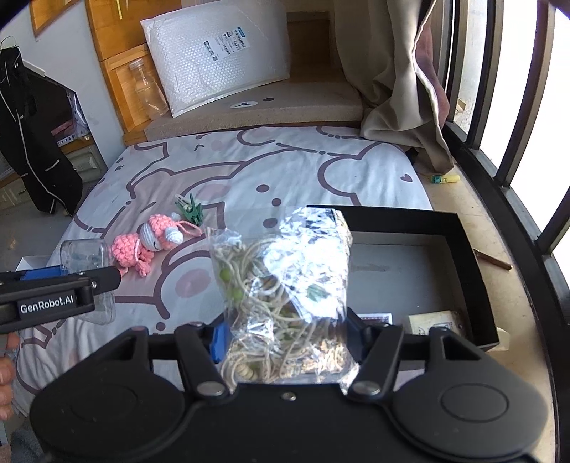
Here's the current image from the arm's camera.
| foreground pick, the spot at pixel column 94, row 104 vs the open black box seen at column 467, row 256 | open black box seen at column 467, row 256 |
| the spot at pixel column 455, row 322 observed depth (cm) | 24.6 |
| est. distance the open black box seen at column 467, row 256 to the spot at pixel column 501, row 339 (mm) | 144 |
